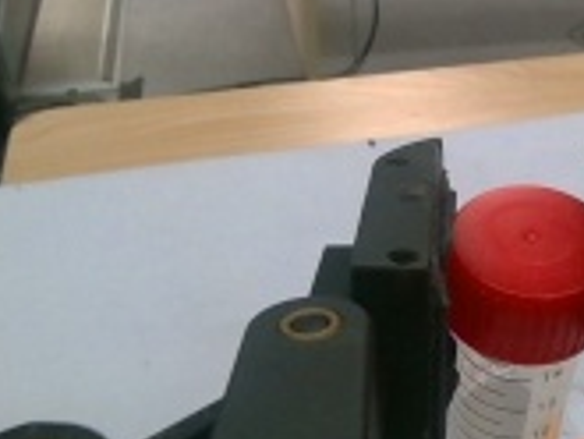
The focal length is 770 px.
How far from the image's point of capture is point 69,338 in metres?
0.337

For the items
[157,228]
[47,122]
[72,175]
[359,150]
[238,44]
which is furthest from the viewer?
[238,44]

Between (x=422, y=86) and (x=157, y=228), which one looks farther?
(x=422, y=86)

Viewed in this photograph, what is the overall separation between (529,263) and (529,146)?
34.6 centimetres

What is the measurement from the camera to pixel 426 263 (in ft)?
0.257

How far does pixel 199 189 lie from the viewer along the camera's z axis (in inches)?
15.97

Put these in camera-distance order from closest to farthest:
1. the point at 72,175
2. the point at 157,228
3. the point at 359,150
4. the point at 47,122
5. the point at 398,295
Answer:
the point at 398,295
the point at 157,228
the point at 359,150
the point at 72,175
the point at 47,122

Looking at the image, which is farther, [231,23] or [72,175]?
[231,23]

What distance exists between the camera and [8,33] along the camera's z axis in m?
1.628

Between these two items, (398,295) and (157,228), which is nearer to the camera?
(398,295)

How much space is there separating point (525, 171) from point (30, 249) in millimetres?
246

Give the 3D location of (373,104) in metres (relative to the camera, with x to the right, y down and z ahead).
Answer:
(0.053, -0.074, 0.493)

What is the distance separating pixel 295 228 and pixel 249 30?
5.512 feet

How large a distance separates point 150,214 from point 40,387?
103mm

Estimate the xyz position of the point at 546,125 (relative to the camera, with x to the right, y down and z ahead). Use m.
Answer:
(0.149, -0.055, 0.432)

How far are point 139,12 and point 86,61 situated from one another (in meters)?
0.268

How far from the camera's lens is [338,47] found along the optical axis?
177.2 centimetres

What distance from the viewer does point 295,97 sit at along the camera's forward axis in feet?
1.653

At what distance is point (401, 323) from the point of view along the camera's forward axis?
8.0cm

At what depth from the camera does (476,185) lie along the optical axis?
0.395 metres

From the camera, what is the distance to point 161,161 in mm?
458

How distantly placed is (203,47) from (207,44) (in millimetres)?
16

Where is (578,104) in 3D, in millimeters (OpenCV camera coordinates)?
(189, -76, 482)
